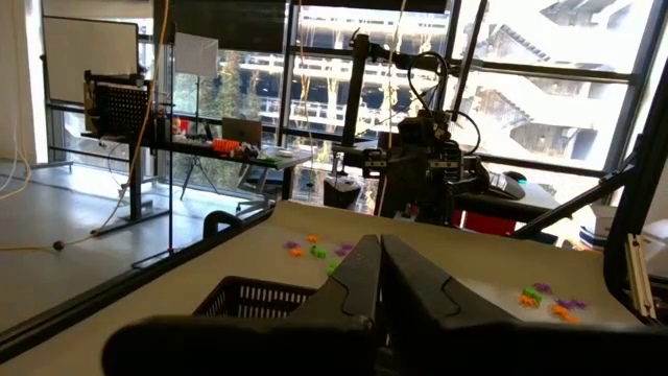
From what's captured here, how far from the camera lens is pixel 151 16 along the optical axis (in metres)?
2.928

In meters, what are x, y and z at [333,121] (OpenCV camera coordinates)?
(-0.032, -0.648, 3.146)

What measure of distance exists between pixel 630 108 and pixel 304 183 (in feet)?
9.359

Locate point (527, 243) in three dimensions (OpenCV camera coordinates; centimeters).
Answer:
(43.5, 11.9, 76.6)

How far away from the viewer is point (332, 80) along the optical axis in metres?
3.085

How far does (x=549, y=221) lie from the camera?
0.707 m

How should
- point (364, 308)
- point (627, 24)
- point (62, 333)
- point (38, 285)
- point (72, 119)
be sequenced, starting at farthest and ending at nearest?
point (72, 119) → point (627, 24) → point (38, 285) → point (62, 333) → point (364, 308)

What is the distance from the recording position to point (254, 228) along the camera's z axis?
0.714 m

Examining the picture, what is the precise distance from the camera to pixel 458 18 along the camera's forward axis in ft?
9.327

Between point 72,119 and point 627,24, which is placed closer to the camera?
point 627,24

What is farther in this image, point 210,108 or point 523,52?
point 210,108

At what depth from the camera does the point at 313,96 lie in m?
3.134

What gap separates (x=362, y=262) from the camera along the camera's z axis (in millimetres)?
83

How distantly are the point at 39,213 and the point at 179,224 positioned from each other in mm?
1065

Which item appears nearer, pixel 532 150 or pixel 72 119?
pixel 532 150

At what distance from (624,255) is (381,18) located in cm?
286.2

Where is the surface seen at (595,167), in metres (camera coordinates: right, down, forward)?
(2.227, -0.206, 2.881)

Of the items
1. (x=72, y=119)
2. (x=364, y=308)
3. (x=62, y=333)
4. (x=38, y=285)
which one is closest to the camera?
(x=364, y=308)

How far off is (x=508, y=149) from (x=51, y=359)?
10.638 ft

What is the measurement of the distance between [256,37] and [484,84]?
2.094 meters

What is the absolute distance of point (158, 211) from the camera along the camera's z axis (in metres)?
2.884

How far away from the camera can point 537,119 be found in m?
2.894

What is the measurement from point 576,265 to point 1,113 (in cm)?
459.5
